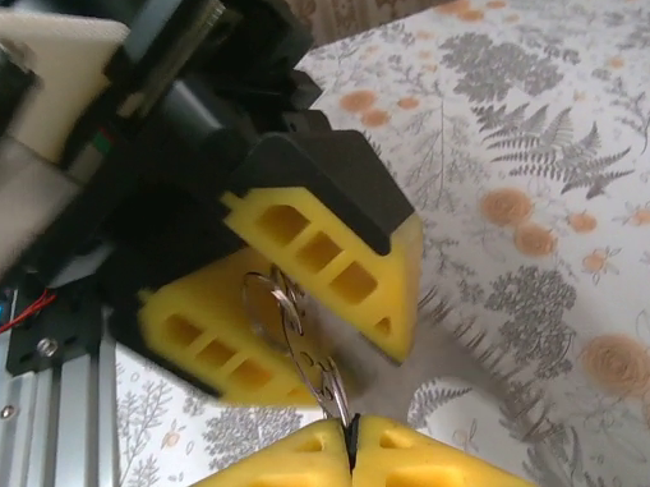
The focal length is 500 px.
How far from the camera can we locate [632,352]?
290 mm

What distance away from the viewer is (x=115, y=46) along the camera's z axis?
0.111 meters

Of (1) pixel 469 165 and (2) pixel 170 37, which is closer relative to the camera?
(2) pixel 170 37

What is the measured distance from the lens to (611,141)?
0.411 meters

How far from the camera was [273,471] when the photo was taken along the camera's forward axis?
2.81 inches

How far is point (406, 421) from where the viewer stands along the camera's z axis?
0.294 m

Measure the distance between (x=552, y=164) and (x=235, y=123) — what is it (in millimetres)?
368

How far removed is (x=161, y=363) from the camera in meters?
0.140

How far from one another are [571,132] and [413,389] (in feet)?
0.908

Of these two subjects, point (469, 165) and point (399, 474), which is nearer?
point (399, 474)

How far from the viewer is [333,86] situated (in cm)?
56.3

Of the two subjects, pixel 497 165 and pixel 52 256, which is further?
pixel 497 165

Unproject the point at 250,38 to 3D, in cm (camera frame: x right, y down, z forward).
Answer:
(-1.8, -5.0, 12.3)

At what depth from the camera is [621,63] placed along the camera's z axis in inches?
18.87

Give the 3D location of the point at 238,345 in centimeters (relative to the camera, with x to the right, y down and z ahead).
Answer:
(-2.3, 2.8, 13.5)

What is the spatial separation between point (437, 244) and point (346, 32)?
45.4cm

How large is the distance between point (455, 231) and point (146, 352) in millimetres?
289
